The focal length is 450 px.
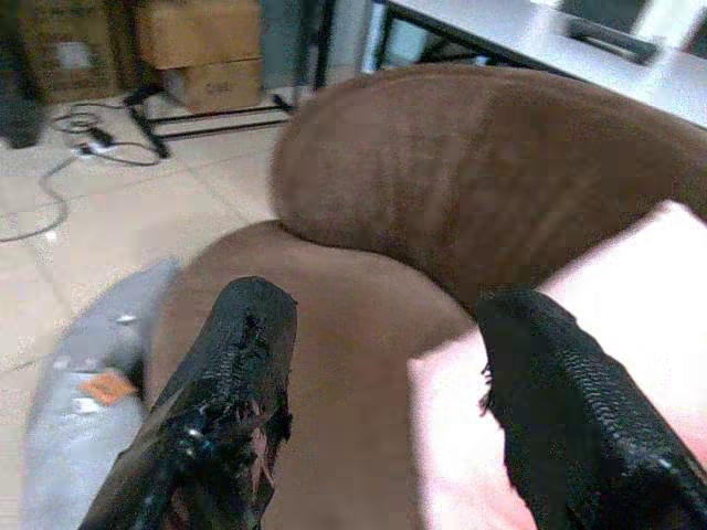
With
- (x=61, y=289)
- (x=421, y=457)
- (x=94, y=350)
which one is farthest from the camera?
(x=61, y=289)

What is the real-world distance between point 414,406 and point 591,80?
605mm

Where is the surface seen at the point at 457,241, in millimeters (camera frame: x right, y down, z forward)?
(168, -35, 742)

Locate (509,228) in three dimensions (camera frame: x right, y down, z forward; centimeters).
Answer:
(23.2, -5.2, 67.8)

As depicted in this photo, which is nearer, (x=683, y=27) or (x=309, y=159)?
(x=309, y=159)

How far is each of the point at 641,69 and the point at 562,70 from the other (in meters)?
0.26

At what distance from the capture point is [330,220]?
791mm

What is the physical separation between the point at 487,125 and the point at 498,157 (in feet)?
0.18

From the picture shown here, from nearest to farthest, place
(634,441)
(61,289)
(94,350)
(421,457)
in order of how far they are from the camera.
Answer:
(634,441) → (421,457) → (94,350) → (61,289)

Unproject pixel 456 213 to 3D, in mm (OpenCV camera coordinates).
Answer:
(165, -80, 736)

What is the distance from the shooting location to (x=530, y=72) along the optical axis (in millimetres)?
723

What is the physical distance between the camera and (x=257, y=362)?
6.9 centimetres

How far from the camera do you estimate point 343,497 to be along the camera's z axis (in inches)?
18.64

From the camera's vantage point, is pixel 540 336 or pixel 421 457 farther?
pixel 421 457

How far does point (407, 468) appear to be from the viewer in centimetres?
50.8

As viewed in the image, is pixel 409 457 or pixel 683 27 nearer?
pixel 409 457

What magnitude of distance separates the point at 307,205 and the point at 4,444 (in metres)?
0.71

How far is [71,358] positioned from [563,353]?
0.71 metres

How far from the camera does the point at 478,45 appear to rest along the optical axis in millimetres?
838

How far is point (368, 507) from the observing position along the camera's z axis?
0.47m

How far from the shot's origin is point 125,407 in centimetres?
55.6

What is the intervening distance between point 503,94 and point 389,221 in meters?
0.28

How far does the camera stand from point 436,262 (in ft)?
2.58
